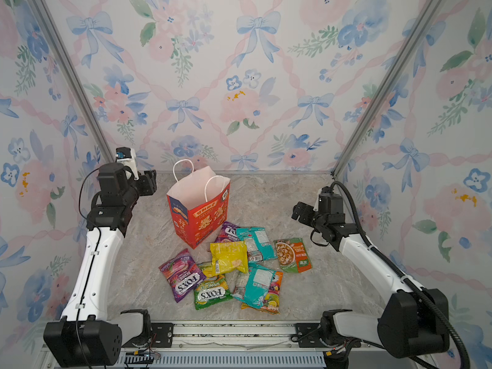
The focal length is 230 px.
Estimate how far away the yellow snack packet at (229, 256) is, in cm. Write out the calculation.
Actual size ≈ 10.8 cm
Edges: (228, 242), (230, 270)
Apparent size = √((230 − 228)² + (270 − 242)²) = 28 px
Depth = focal length × actual size / apparent size = 230 × 10.8 / 28 = 88.7 cm
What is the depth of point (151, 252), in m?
0.946
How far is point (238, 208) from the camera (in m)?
1.090
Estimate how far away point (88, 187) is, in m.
1.011
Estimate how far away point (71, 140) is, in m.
0.895
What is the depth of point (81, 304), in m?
0.399
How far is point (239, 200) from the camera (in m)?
1.121
